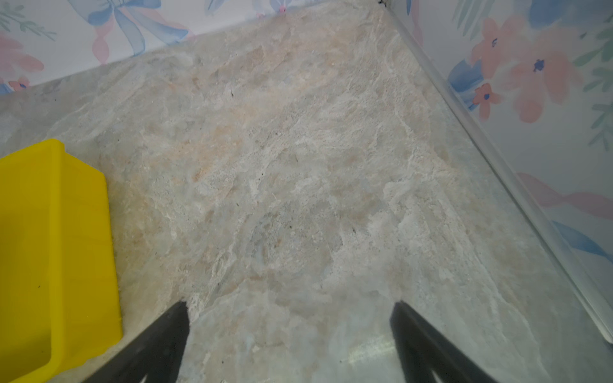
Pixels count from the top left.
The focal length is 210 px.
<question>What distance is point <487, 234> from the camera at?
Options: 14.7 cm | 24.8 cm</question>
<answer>24.8 cm</answer>
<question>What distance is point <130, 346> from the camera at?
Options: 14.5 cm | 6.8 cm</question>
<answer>6.8 cm</answer>
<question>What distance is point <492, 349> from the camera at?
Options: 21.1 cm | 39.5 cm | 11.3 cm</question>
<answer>21.1 cm</answer>
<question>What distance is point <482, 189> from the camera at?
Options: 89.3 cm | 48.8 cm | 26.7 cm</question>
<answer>26.7 cm</answer>
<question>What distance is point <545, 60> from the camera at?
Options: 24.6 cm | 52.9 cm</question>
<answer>24.6 cm</answer>
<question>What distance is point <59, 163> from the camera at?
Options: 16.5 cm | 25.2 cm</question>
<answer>25.2 cm</answer>
